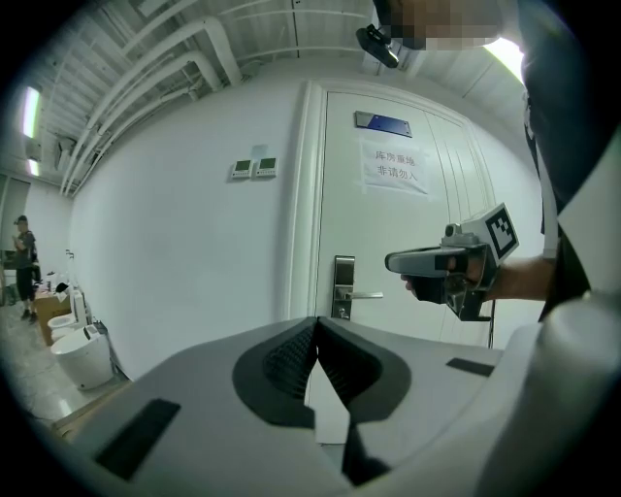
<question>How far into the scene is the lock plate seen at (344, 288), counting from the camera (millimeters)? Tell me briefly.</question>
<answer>Somewhere near 499mm.</answer>
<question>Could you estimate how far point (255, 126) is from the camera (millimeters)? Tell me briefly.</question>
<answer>Roughly 563mm from the viewpoint.</answer>
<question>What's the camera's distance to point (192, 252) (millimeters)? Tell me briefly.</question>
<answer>534mm from the camera.</answer>
